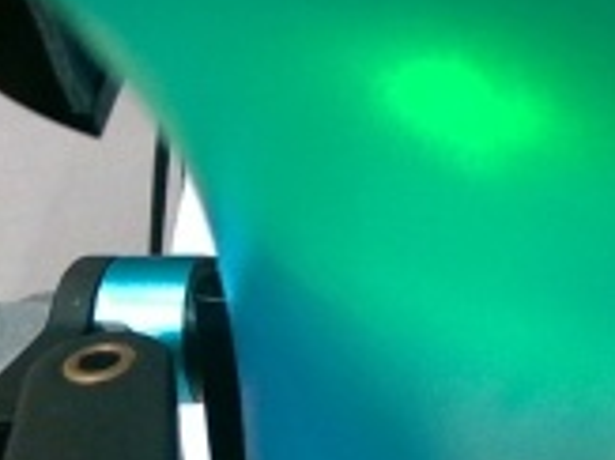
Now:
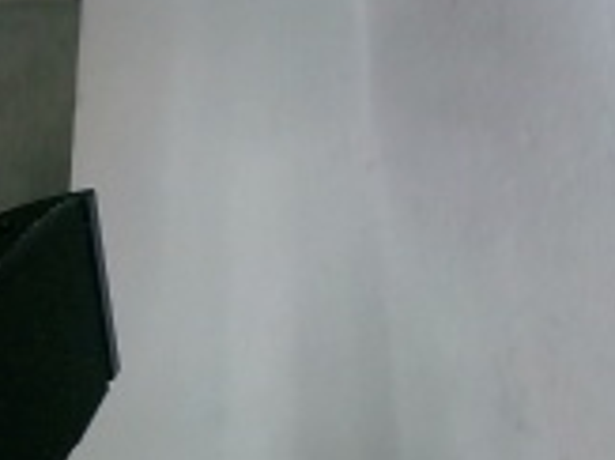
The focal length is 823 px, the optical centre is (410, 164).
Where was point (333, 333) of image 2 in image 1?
out of view
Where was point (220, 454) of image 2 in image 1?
out of view
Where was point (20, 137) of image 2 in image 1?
out of view
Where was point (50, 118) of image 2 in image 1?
hidden
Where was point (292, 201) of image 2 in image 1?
out of view
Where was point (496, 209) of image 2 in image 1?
out of view
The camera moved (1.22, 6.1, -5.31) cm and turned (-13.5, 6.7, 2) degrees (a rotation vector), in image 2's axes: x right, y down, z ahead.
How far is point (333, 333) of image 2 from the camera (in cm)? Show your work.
In image 1: out of view, so can't triangulate
Depth by eye ~ 22.3 cm
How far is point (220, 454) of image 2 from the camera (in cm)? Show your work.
In image 1: out of view, so can't triangulate
Depth by eye ~ 20.6 cm
